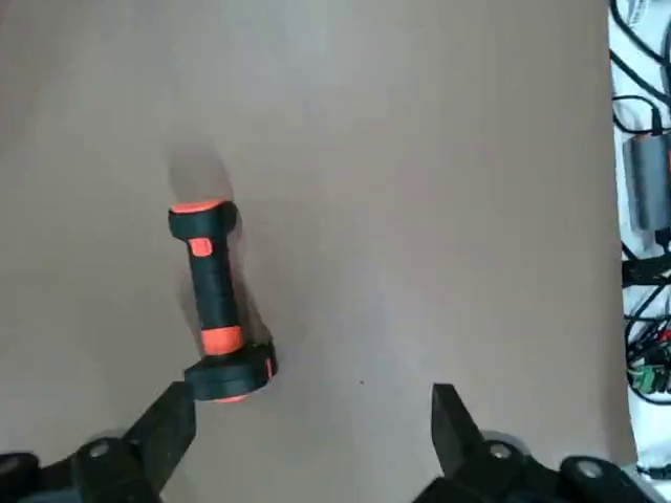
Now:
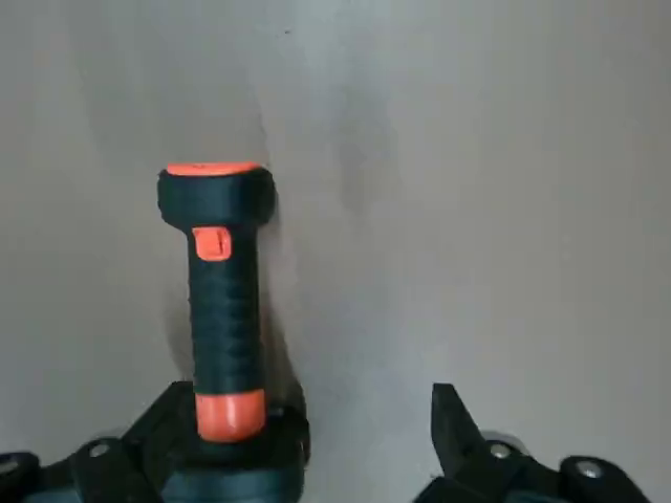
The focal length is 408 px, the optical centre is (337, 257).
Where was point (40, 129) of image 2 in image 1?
[91, 185]
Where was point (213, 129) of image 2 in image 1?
[195, 175]
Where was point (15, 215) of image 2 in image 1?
[80, 238]
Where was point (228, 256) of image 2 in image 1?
[210, 252]
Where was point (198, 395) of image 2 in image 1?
[203, 330]
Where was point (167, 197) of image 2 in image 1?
[174, 224]
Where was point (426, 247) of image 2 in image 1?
[335, 235]
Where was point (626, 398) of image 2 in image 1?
[479, 319]
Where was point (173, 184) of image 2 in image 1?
[177, 217]
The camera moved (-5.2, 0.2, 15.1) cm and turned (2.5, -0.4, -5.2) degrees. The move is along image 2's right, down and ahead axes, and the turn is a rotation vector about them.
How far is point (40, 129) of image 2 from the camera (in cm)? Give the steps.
In image 1: (91, 185)
Lens distortion: small
Without the rotation = (91, 185) rotated by (-2.5, 0.4, 5.2) degrees = (103, 182)
Shift in x = 103 - 40 = 63 px
Pixels from centre = 103 - 337 = -234 px
Depth = (focal length × move right - pixels from centre × move ahead) / shift = (408 × (-5.2) - (-234) × 15.1) / 63 = (-2121.6 - (-3533.4)) / 63 = 1411.8 / 63 = 22.4 cm
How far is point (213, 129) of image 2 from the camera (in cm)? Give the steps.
In image 1: (195, 175)
Lens distortion: small
Without the rotation = (195, 175) rotated by (-2.5, 0.4, 5.2) degrees = (206, 181)
Shift in y = 181 - 129 = 52 px
Pixels from centre = 181 - 257 = -76 px
Depth = (focal length × move down - pixels from centre × move ahead) / shift = (408 × 0.2 - (-76) × 15.1) / 52 = (81.6 - (-1147.6)) / 52 = 1229.2 / 52 = 23.6 cm
